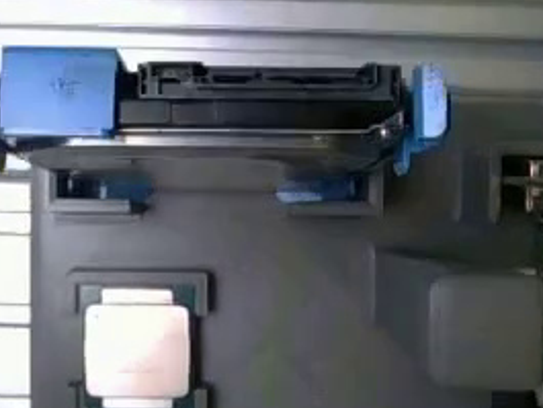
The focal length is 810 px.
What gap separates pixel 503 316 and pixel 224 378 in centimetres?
16.1

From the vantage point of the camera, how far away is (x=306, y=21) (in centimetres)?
34.5

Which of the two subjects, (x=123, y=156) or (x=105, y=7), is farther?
(x=105, y=7)

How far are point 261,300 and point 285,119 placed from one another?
158mm

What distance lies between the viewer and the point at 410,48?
34.6 centimetres

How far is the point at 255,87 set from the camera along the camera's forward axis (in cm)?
18.5

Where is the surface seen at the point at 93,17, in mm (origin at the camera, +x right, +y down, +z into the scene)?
(-76, -79, 342)

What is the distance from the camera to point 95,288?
0.320m

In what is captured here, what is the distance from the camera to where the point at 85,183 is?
301 mm

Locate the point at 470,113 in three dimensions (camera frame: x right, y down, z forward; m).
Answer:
(0.081, -0.037, 0.337)

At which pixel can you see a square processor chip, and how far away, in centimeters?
[138,353], 31.8 centimeters

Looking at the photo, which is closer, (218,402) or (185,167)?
(185,167)

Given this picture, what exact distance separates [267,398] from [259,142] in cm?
17.1

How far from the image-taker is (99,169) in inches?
9.82

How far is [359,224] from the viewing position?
0.335m

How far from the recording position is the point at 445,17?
346 millimetres

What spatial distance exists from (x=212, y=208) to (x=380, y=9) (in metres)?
0.109

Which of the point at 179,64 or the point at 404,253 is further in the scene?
the point at 404,253
